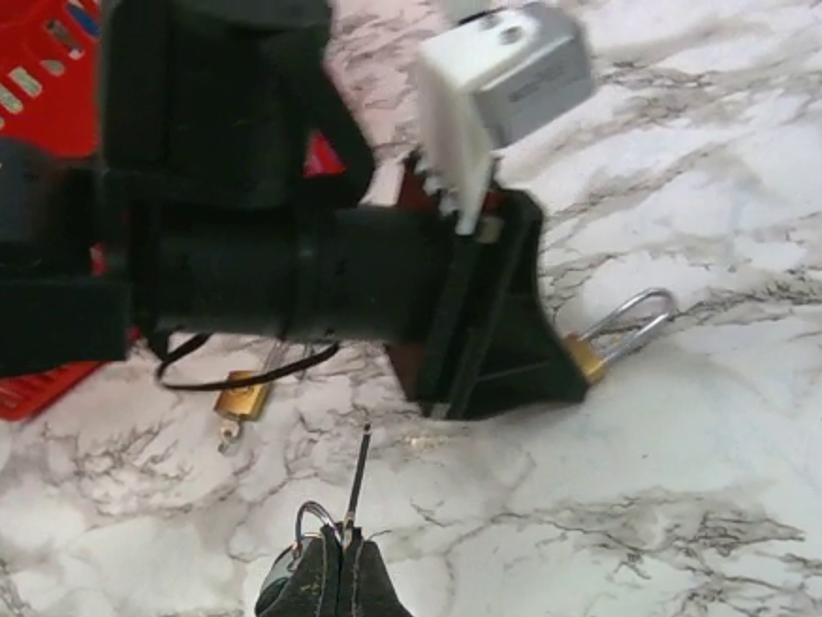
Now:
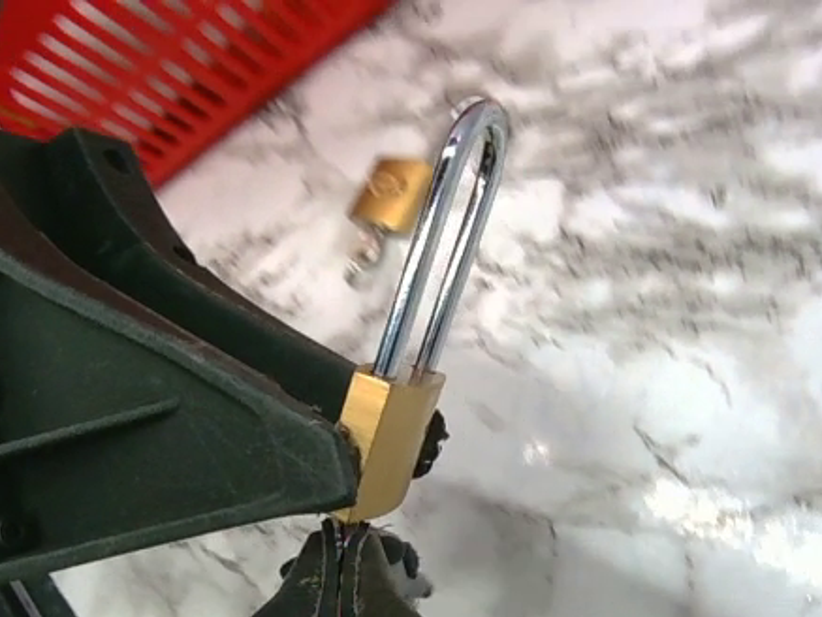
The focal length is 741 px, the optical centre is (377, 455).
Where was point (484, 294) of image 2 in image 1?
[313, 446]
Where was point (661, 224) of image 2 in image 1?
hidden
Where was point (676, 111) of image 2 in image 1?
hidden
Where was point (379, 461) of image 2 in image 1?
moved
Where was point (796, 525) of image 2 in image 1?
[493, 533]
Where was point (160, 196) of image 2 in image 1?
[45, 416]
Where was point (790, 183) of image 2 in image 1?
hidden
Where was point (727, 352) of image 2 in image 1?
[448, 456]
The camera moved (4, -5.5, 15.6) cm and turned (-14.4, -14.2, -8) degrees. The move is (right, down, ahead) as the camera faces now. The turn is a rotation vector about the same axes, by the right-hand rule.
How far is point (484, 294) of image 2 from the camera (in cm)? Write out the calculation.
In image 1: (313, 446)
Lens distortion: small
Corrected for the turn = (313, 446) rotated by (14.4, 14.2, 8) degrees = (515, 258)
Disparity in y = 258 - 294 = -36 px
Pixels from centre = 258 - 455 = -197 px
Depth = (focal length * move down - pixels from centre * move ahead) / disparity = (741 * (-5.5) - (-197) * 15.6) / (-36) = (-4075.5 - (-3073.2)) / (-36) = -1002.3 / (-36) = 27.8 cm
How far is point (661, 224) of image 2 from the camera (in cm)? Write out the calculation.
In image 1: hidden, so can't triangulate
Estimated depth ≈ 23.8 cm
